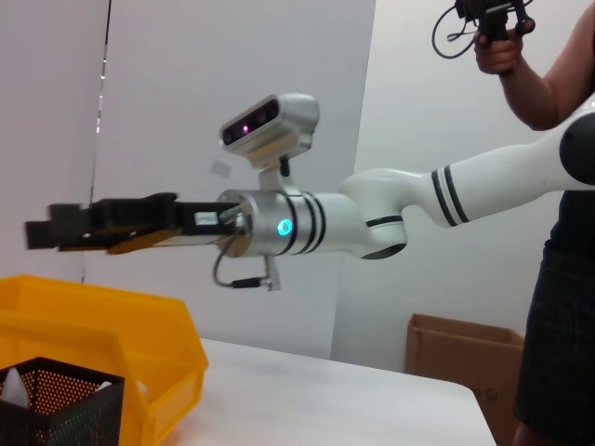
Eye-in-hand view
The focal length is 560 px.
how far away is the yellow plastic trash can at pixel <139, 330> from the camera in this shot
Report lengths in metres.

approximately 0.572 m

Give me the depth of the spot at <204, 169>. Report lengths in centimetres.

approximately 87.4 cm

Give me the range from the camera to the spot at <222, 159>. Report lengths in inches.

approximately 34.3 in

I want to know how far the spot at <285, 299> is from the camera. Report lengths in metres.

approximately 0.870 m

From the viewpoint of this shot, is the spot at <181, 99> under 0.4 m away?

no

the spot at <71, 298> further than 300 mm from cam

yes

